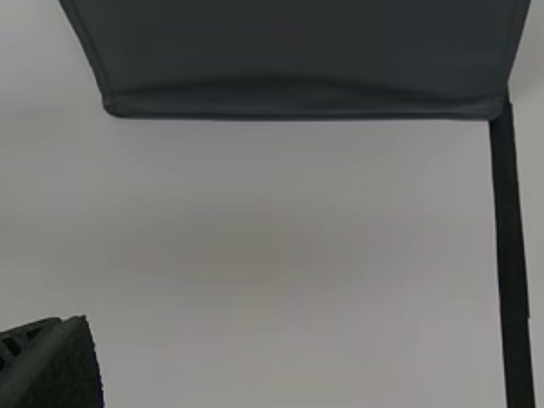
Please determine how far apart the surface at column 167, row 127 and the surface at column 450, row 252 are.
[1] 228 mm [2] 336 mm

[1] 228 mm

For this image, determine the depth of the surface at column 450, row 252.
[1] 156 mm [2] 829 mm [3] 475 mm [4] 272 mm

[3] 475 mm

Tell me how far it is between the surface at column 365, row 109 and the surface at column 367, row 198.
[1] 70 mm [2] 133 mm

[1] 70 mm

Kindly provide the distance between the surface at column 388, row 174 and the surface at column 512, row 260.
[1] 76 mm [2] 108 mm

[2] 108 mm

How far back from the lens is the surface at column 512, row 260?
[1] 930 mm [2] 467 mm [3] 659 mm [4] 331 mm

[2] 467 mm

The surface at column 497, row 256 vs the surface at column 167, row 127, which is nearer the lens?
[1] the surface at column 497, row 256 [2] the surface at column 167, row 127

[1] the surface at column 497, row 256

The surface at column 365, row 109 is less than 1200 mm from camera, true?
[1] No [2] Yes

[2] Yes

